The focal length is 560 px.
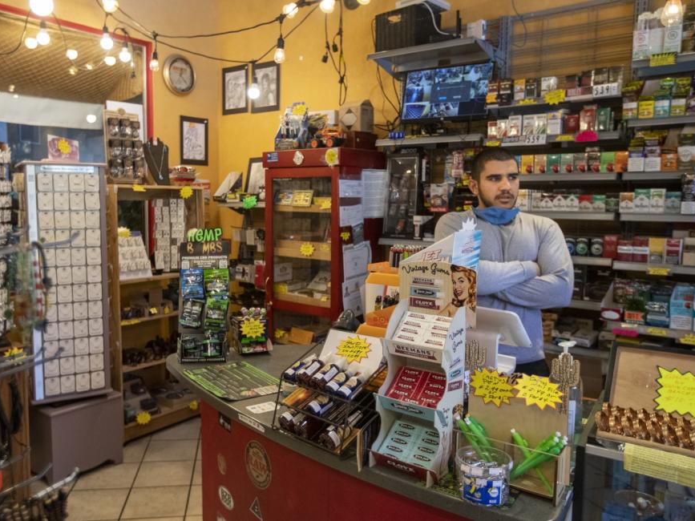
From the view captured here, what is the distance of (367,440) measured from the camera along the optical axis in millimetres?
1663

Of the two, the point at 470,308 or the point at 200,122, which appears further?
the point at 200,122

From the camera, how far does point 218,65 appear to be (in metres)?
5.87

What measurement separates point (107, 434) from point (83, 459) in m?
0.21

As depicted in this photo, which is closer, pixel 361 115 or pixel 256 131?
pixel 361 115

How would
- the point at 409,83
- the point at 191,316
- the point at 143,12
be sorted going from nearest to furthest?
the point at 191,316 < the point at 409,83 < the point at 143,12

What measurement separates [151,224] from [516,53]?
3249 mm

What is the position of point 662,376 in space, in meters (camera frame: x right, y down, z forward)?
(0.87, 0.32, 1.55)

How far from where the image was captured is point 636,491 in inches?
58.3

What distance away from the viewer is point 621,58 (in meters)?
3.67

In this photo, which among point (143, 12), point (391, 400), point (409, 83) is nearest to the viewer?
point (391, 400)

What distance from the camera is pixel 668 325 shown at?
3117 mm

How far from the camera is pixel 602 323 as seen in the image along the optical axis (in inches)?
147

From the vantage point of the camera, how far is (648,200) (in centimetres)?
319

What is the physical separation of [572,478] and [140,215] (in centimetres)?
429

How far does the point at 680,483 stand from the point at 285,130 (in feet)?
12.5

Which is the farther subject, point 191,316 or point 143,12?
point 143,12

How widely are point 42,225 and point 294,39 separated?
2943 millimetres

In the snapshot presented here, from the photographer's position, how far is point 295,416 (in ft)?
6.09

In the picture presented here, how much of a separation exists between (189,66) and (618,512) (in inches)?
212

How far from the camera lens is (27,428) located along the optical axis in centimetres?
333

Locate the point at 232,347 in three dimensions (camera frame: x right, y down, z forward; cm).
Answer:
(-61, 46, 297)

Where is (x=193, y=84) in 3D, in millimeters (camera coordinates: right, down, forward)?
(-1549, -1770, 5631)
